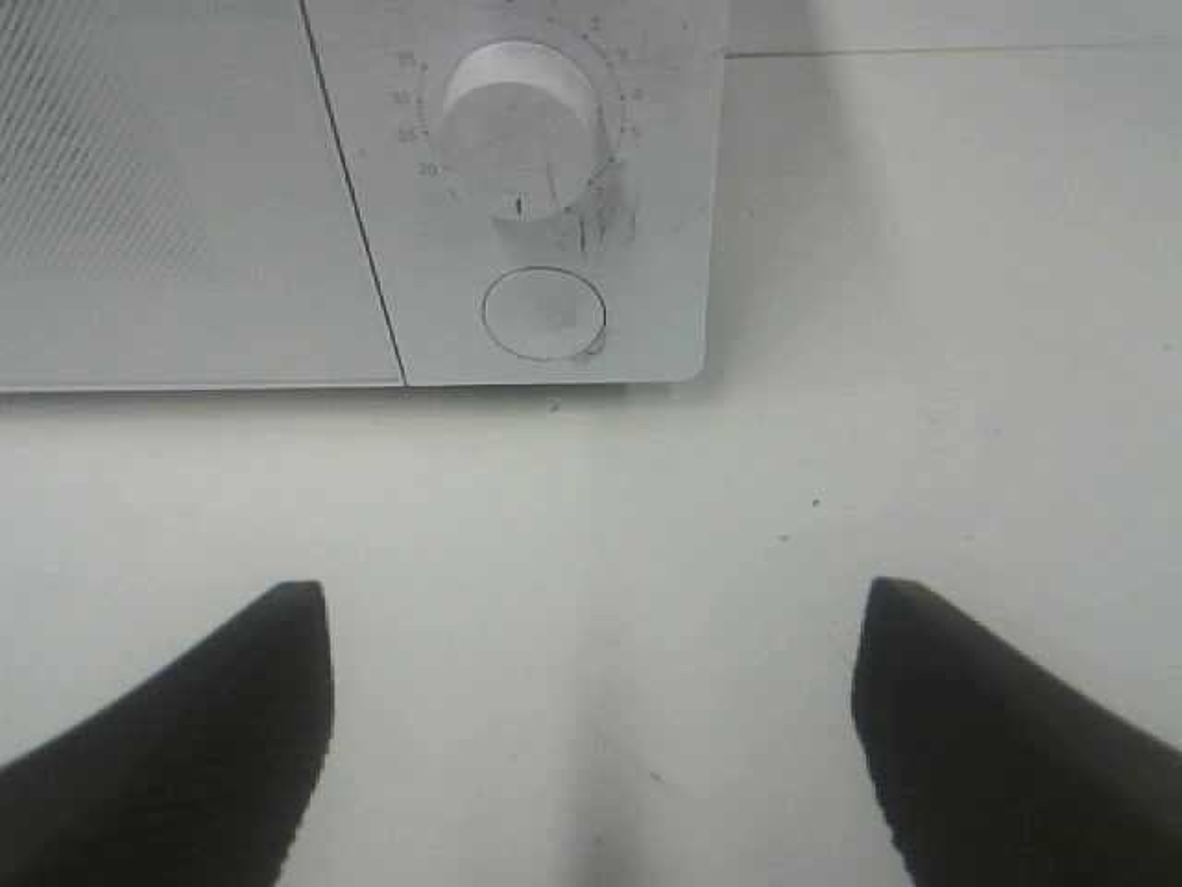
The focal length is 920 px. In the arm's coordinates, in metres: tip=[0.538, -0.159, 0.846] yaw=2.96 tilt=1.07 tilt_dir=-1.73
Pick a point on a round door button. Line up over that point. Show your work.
Round door button: at (543, 313)
Spot straight below the gripper: (599, 868)
Gap right in the image ≈ -0.014 m
Gap up in the image ≈ 0.136 m
Image right, in the arm's axes = (cos(yaw), sin(yaw)) = (cos(2.96), sin(2.96)) = (-0.984, 0.181)
Image up, in the arm's axes = (-sin(yaw), cos(yaw)) = (-0.181, -0.984)
Move = gap right × image right + gap up × image up = -0.014 × (-0.984, 0.181) + 0.136 × (-0.181, -0.984) = (-0.011, -0.136) m
Goal = tip + move = (0.538, -0.159) + (-0.011, -0.136) = (0.527, -0.295) m
Length of the move = √((-0.011)² + (-0.136)²) = 0.136 m
Already lined up (within 0.02 m)? 0.136 ≥ 0.02, so no
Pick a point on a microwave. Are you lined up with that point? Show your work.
Microwave: at (261, 193)
Spot straight below the gripper: (599, 868)
Gap right in the image ≈ -0.084 m
Gap up in the image ≈ 0.143 m
Image right, in the arm's axes = (cos(yaw), sin(yaw)) = (cos(2.96), sin(2.96)) = (-0.984, 0.181)
Image up, in the arm's axes = (-sin(yaw), cos(yaw)) = (-0.181, -0.984)
Move = gap right × image right + gap up × image up = -0.084 × (-0.984, 0.181) + 0.143 × (-0.181, -0.984) = (0.057, -0.156) m
Goal = tip + move = (0.538, -0.159) + (0.057, -0.156) = (0.595, -0.315) m
Length of the move = √(0.057² + (-0.156)²) = 0.166 m
Lined up (within 0.02 m)? 0.166 ≥ 0.02, so no
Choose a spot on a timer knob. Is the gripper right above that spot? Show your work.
Timer knob: at (519, 124)
Spot straight below the gripper: (599, 868)
Gap right in the image ≈ -0.015 m
Gap up in the image ≈ 0.127 m
Image right, in the arm's axes = (cos(yaw), sin(yaw)) = (cos(2.96), sin(2.96)) = (-0.984, 0.181)
Image up, in the arm's axes = (-sin(yaw), cos(yaw)) = (-0.181, -0.984)
Move = gap right × image right + gap up × image up = -0.015 × (-0.984, 0.181) + 0.127 × (-0.181, -0.984) = (-0.008, -0.128) m
Goal = tip + move = (0.538, -0.159) + (-0.008, -0.128) = (0.530, -0.287) m
Length of the move = √((-0.008)² + (-0.128)²) = 0.128 m
Lined up (within 0.02 m)? 0.128 ≥ 0.02, so no
